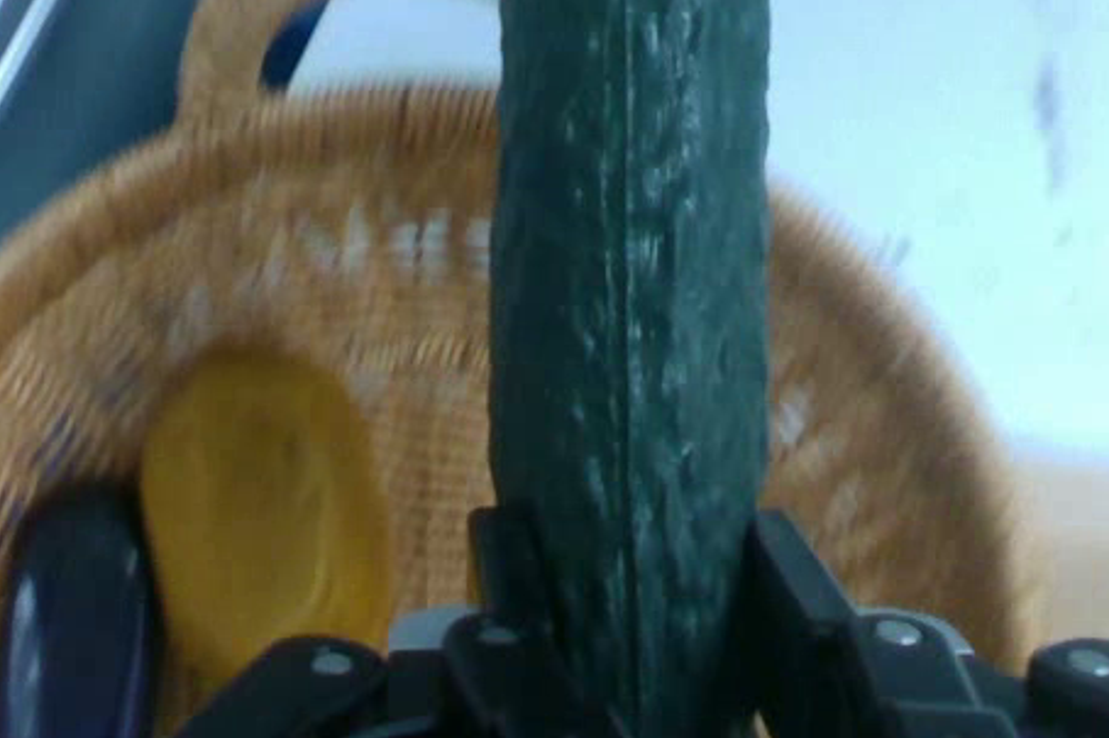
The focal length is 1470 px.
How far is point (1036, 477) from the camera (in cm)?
38.4
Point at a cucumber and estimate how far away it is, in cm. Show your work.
Location: (629, 228)
Endpoints: (494, 272), (763, 276)
Size in pixels = √((763 − 494)² + (276 − 272)²) = 269 px
True size ≈ 3.0 cm
Distance from the camera = focal length × true size ÷ size in pixels = 1470 × 3.0 ÷ 269 = 16.4 cm
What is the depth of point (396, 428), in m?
0.395
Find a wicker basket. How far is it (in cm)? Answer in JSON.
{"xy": [304, 226], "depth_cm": 38.5}
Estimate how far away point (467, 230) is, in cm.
38.7
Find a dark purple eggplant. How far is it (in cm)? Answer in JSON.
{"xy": [81, 631], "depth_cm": 34.5}
